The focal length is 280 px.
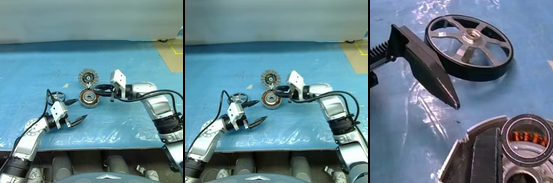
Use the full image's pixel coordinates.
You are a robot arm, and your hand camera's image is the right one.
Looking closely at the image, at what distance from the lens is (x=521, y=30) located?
313 millimetres

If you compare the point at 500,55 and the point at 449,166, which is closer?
the point at 449,166

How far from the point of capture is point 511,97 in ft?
0.784

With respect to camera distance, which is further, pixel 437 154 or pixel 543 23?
pixel 543 23

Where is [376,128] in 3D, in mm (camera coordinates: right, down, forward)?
(-65, 29, 225)

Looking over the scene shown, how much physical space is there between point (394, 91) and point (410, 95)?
0.053ft

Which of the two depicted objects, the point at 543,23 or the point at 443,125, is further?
the point at 543,23

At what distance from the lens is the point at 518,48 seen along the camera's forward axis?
0.950 feet

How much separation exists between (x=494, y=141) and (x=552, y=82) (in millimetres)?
183

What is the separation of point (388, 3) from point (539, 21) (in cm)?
18.7

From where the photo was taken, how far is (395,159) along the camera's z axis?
0.203 meters

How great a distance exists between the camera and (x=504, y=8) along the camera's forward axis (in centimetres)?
35.2

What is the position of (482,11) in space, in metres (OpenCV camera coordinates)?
(0.027, -0.098, 0.349)

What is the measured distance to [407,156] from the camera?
0.669 feet

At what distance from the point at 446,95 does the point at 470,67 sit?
65 mm

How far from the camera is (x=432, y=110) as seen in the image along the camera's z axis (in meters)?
0.233

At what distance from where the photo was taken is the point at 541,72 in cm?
25.9
